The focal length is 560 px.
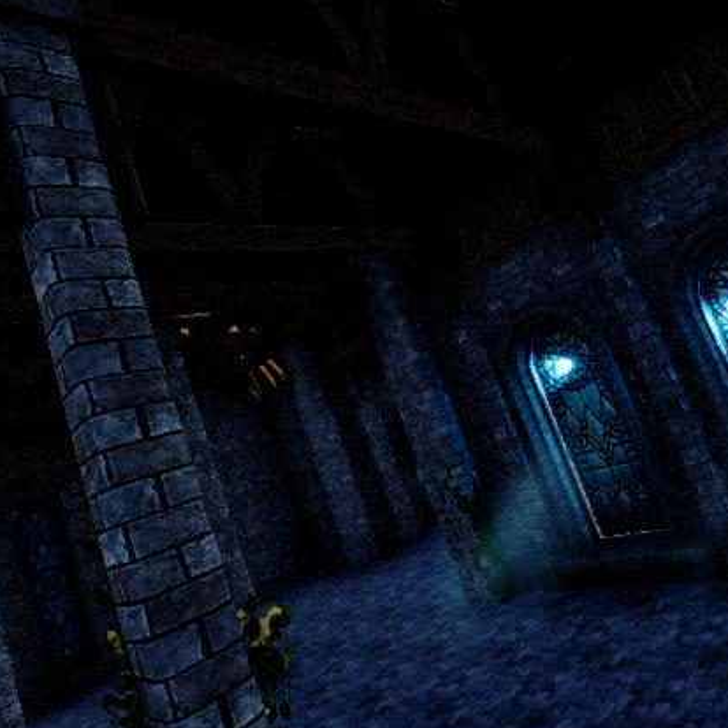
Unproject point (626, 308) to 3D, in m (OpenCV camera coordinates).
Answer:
(3.97, -0.83, 8.28)

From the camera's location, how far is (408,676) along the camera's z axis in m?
8.78

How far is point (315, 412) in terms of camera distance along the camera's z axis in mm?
19291

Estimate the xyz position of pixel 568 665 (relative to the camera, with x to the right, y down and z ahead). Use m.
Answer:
(2.65, 3.88, 7.22)

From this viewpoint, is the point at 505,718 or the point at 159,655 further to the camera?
the point at 505,718

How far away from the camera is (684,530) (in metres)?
8.17

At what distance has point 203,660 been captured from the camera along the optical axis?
117 inches

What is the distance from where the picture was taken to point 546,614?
359 inches

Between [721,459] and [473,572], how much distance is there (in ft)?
16.3

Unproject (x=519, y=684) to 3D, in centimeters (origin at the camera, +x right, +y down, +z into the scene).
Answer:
(201, 411, 721)

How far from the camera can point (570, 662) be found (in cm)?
729

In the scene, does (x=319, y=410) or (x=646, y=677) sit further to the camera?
(x=319, y=410)

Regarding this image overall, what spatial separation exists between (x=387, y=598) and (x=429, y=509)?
7.49 m

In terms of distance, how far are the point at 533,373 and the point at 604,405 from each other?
1.34m

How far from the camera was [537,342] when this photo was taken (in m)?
9.99

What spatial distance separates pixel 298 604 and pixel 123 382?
15.3 m

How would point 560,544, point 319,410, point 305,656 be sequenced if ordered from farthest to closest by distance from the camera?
1. point 319,410
2. point 305,656
3. point 560,544

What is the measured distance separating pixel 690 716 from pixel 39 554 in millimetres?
16754

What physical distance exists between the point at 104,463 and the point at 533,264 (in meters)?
7.93

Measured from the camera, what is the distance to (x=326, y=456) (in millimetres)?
19039

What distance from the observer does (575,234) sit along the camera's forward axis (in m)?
8.75

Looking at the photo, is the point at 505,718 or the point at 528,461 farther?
the point at 528,461

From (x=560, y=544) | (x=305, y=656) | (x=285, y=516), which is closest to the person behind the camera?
(x=560, y=544)
